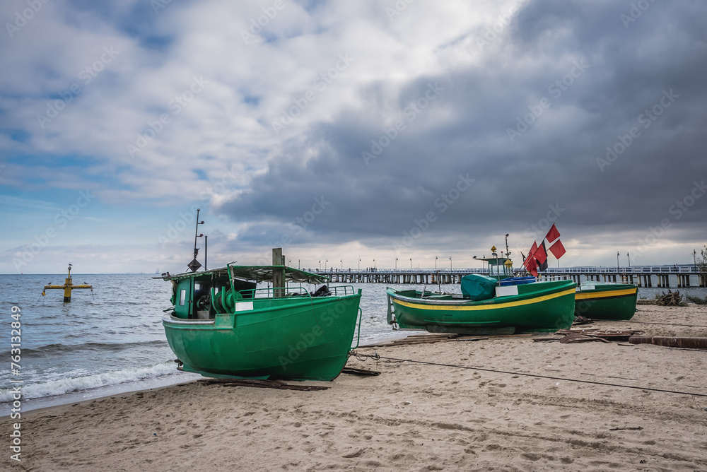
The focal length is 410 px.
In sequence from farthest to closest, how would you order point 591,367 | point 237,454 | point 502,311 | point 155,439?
point 502,311 → point 591,367 → point 155,439 → point 237,454

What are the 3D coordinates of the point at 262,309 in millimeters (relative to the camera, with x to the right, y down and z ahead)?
(-1871, 1507, 8406)

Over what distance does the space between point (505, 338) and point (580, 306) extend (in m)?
8.04

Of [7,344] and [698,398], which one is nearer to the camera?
[698,398]

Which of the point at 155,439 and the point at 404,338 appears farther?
the point at 404,338

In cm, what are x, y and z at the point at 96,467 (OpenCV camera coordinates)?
(-327, 294, 519)

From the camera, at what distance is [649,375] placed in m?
7.63

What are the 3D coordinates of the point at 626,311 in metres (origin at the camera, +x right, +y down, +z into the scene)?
(12.77, 3.56, 19.12)

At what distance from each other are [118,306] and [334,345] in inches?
1547

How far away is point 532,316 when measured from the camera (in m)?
14.7

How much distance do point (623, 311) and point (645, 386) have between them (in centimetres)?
1453

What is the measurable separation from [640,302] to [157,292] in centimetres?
7026

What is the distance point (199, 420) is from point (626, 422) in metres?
6.42

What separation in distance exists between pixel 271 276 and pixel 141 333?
15.1m

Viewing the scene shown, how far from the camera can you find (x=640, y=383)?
23.4 feet

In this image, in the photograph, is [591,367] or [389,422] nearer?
[389,422]

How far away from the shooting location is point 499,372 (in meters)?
8.91

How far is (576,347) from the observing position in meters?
11.2

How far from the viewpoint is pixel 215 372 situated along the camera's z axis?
9766 millimetres

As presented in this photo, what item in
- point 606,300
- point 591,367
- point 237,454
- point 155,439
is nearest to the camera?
point 237,454

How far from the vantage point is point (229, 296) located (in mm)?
9180

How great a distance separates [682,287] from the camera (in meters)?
60.5

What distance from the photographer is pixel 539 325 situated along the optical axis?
14.9 metres
